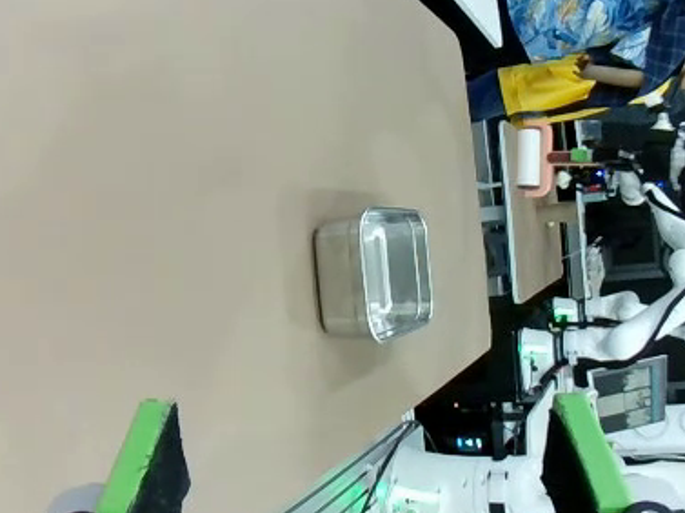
Q1. Could you estimate how far point (516,271) is from the camera? Measure in centimetres. Just the number.
A1. 205.2

Q2. What's the depth of point (49,257) in this frame? Measure in centimetres. Just the number.
A2. 34.3

Q3. Between point (59,410) and point (335,412), which is at greater depth?
A3. point (335,412)

Q4. Find which of point (438,50) and point (569,39) lies farther from the camera.
A4. point (569,39)

Q5. What is the depth value of point (86,82)? Measure in centimetres. Just the number.
A5. 37.3

